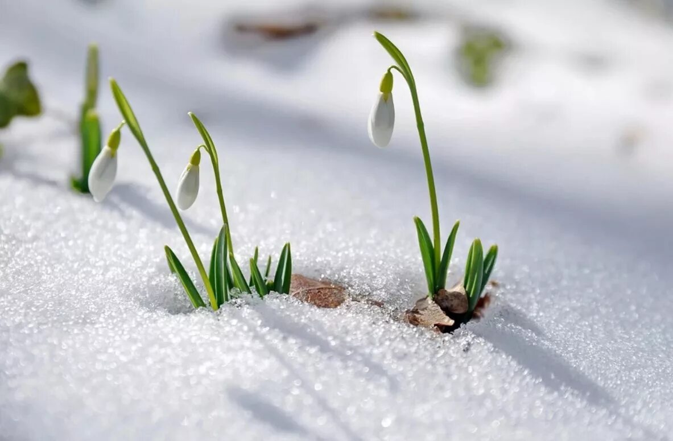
Nearer to camera: the green leaf in background at pixel <88, 148>, or the green stem at pixel <162, 185>?

the green stem

What's the depth to the brown plant debris at pixel <276, 29> (cm)? Round it.

77 centimeters

Is the snowdrop flower at pixel <105, 167>'s width bigger than 2 centimeters? Reply YES or NO.

NO

